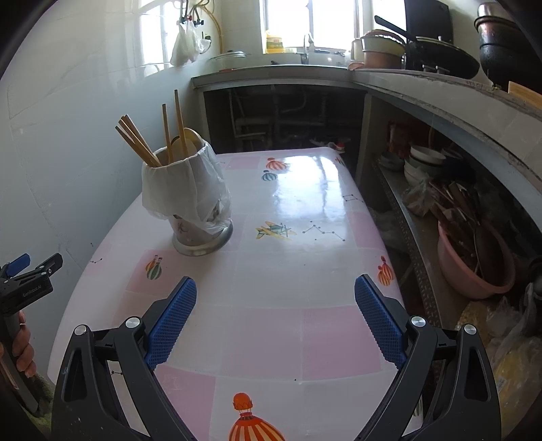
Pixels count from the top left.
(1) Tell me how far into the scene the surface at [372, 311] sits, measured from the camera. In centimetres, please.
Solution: Roughly 8.7 cm from the viewpoint.
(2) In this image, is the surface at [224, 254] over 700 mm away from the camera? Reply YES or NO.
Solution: NO
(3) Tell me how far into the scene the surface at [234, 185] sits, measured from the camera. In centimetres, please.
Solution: The surface at [234, 185] sits about 50.2 cm away.
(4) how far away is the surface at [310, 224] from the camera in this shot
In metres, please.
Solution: That's 0.380 m.
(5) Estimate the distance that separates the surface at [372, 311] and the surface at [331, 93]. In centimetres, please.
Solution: About 147.7 cm.
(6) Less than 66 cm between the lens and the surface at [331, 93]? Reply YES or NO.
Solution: NO
